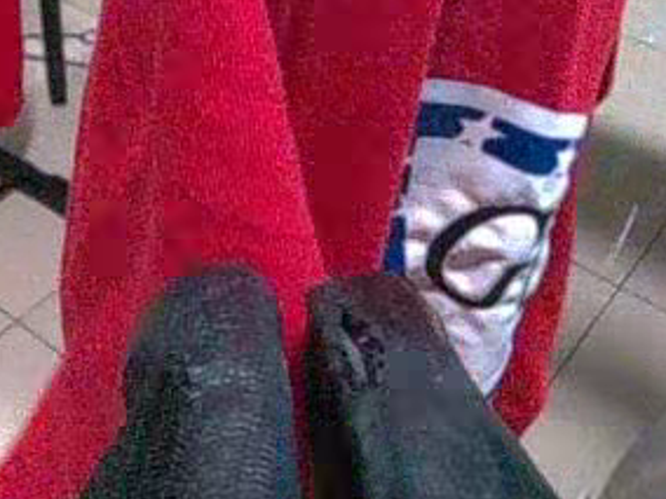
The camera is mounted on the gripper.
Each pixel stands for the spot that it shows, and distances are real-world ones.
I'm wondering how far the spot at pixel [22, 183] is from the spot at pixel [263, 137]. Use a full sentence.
The spot at pixel [22, 183] lies at a distance from the spot at pixel [263, 137] of about 48.5 inches.
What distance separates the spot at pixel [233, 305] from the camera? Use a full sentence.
The spot at pixel [233, 305] appears at a camera distance of 3.4 inches.
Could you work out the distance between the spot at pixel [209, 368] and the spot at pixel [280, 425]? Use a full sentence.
The distance of the spot at pixel [209, 368] from the spot at pixel [280, 425] is about 0.3 inches.
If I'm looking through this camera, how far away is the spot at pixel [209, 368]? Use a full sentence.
The spot at pixel [209, 368] sits 2.8 inches from the camera.
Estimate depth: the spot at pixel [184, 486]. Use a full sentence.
The distance from the camera to the spot at pixel [184, 486] is 2.4 inches.
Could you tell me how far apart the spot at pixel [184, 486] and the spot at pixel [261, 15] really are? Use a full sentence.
The distance from the spot at pixel [184, 486] to the spot at pixel [261, 15] is 2.5 inches.
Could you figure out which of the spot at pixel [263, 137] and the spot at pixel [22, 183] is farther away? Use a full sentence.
Of the two, the spot at pixel [263, 137] and the spot at pixel [22, 183], the farther is the spot at pixel [22, 183].
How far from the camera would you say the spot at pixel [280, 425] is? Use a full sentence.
The picture puts the spot at pixel [280, 425] at a depth of 2.7 inches.
